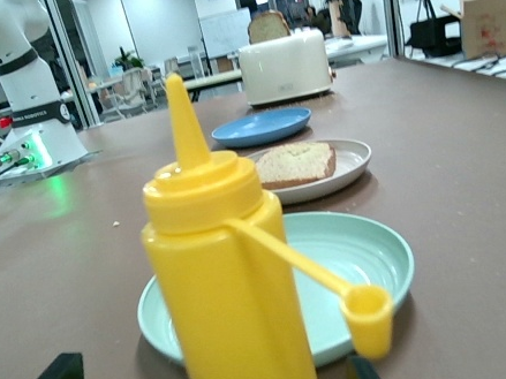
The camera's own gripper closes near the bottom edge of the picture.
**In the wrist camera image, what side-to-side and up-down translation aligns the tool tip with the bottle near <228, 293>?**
Right by 0.5 centimetres, up by 3.9 centimetres

